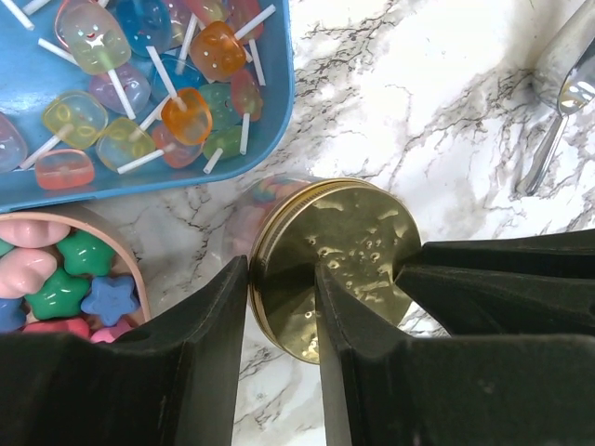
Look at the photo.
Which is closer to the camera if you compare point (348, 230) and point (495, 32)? Point (348, 230).
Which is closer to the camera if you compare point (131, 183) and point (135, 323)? Point (131, 183).
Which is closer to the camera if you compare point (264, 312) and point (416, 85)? Point (264, 312).
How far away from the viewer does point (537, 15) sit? 0.271 m.
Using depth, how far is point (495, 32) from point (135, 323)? 0.299 m.
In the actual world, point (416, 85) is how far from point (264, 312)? 0.179 m.
